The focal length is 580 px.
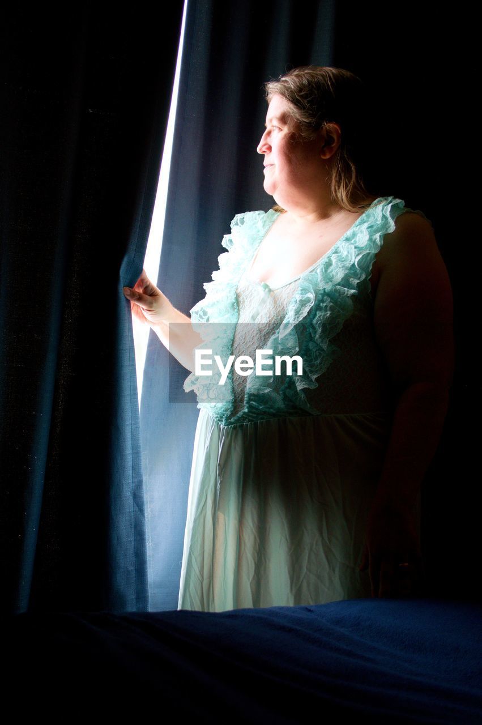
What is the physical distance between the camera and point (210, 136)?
1.26 metres

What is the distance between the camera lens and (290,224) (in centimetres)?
111

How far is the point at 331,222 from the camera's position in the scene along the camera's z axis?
1021 mm

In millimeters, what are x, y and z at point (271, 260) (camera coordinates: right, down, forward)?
(55, -184, 1061)

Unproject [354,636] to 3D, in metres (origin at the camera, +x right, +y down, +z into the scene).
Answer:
(0.12, 0.29, 0.61)

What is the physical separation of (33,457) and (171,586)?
406 mm

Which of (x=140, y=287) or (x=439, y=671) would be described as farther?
(x=140, y=287)

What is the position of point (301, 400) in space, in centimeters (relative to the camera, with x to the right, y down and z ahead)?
(9, 6, 90)

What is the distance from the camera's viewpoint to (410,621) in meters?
0.67

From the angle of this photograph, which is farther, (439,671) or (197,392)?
(197,392)

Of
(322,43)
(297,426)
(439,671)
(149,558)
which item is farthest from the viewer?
(322,43)

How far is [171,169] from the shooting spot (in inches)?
47.7

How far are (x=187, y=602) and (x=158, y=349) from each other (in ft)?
1.59

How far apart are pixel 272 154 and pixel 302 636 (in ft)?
2.58

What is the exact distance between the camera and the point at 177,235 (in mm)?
1217

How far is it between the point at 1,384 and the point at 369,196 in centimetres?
71

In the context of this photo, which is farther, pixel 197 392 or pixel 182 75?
pixel 182 75

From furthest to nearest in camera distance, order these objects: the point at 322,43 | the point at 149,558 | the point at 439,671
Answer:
1. the point at 322,43
2. the point at 149,558
3. the point at 439,671

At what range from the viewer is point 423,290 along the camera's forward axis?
2.80ft

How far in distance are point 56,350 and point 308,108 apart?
60cm

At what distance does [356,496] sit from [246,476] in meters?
0.18

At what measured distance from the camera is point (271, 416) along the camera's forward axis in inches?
36.7

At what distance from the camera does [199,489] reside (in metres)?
1.01
